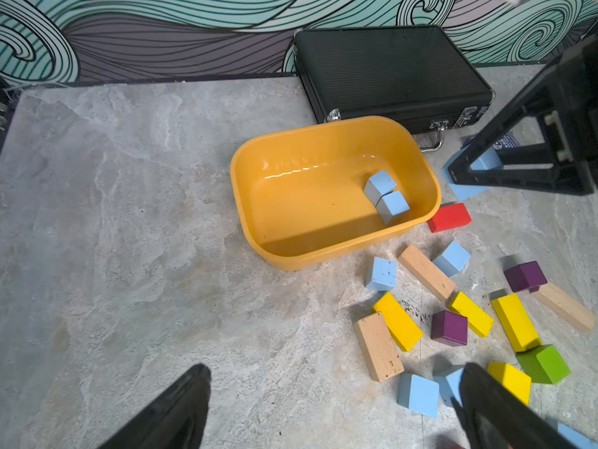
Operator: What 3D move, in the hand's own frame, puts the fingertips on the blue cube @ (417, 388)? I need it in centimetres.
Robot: 8.3 cm right, 16.0 cm down, 9.5 cm forward
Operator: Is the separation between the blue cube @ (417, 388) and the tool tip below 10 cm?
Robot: nope
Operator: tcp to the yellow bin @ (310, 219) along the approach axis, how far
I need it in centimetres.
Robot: 25.2 cm
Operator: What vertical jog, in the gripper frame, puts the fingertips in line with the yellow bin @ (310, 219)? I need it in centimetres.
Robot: 5.8 cm down
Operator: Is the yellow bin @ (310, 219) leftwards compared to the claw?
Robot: yep
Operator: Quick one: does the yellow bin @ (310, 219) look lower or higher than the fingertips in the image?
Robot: higher
